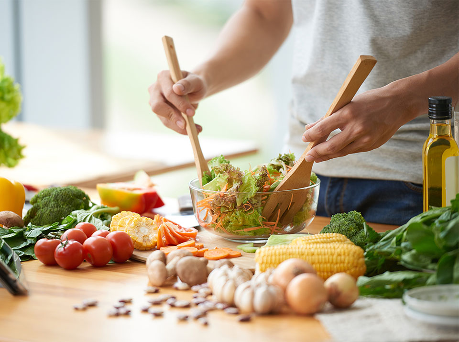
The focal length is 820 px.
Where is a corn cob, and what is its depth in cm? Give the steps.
Position in the image: (316, 257)
Endpoints: (255, 254), (364, 260)
Apparent span = √((364 − 255)² + (260 − 254)²) = 109 px
Real span ≈ 15.1 cm
Distance from the camera = focal length × real span / apparent span = 820 × 15.1 / 109 = 113.6 cm
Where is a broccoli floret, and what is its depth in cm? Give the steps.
Position in the image: (56, 204)
Endpoints: (24, 217), (87, 194)
Apparent span = √((87 − 24)² + (217 − 194)²) = 67 px
Real span ≈ 12.0 cm
Distance from the camera = focal length × real span / apparent span = 820 × 12.0 / 67 = 146.9 cm
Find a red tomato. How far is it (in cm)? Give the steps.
Position in the image: (121, 246)
Endpoints: (116, 230), (125, 260)
Apparent span = √((125 − 116)² + (260 − 230)²) = 31 px
Real span ≈ 4.9 cm
Distance from the camera = focal length × real span / apparent span = 820 × 4.9 / 31 = 129.6 cm
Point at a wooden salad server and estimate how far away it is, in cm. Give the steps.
Position in the image: (303, 167)
Endpoints: (273, 220), (367, 57)
Apparent span = √((367 − 273)² + (220 − 57)²) = 188 px
Real span ≈ 30.8 cm
Distance from the camera = focal length × real span / apparent span = 820 × 30.8 / 188 = 134.3 cm
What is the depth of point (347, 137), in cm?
127.1
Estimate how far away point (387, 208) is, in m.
1.573
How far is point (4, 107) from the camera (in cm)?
182.8
